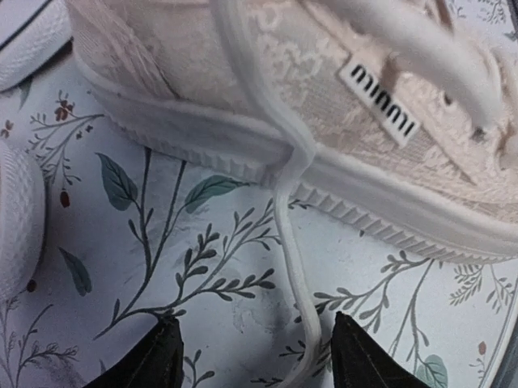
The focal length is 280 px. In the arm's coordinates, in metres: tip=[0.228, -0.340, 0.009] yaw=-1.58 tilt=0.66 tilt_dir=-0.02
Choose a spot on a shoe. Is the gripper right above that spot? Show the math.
Shoe: at (22, 186)
Going straight down, the gripper lands at: (257, 325)
Error right in the image ≈ -0.091 m
Error up in the image ≈ 0.049 m
Image right, in the arm's axes = (cos(yaw), sin(yaw)) = (cos(-1.58), sin(-1.58)) = (-0.009, -1.000)
Image up, in the arm's axes = (-sin(yaw), cos(yaw)) = (1.000, -0.009)
Move = error right × image right + error up × image up = -0.091 × (-0.009, -1.000) + 0.049 × (1.000, -0.009) = (0.050, 0.091) m
Goal = tip + move = (0.228, -0.340) + (0.050, 0.091) = (0.278, -0.249) m
Length of the move = √(0.050² + 0.091²) = 0.104 m
Lined up (within 0.02 m)? 0.104 ≥ 0.02, so no
